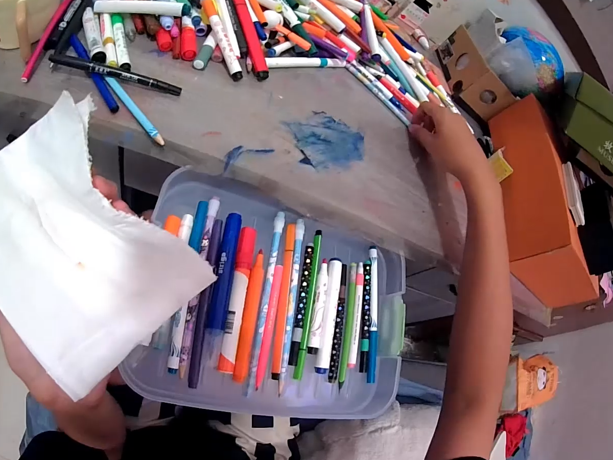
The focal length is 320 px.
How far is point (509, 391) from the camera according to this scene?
2.862ft

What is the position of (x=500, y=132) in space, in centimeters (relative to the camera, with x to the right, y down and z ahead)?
(41.7, -20.9, 55.4)

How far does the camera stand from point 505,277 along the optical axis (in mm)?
297

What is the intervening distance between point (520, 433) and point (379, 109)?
1320 mm

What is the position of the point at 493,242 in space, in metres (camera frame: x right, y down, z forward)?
(0.207, 0.011, 0.302)

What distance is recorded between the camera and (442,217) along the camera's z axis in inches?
15.88

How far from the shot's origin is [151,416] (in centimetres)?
36.8

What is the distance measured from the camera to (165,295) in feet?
0.565

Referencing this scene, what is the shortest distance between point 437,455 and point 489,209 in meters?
0.271

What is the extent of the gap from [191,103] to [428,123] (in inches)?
12.85

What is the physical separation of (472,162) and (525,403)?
3.556ft

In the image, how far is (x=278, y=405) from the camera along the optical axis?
264 millimetres

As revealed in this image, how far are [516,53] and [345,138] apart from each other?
0.480 meters

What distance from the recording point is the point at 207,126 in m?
0.264

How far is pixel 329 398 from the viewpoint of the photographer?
0.952 ft

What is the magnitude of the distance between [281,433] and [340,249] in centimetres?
32.1

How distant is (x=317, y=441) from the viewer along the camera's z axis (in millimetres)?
494

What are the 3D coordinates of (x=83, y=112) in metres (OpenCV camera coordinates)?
(-0.119, -0.067, 0.131)
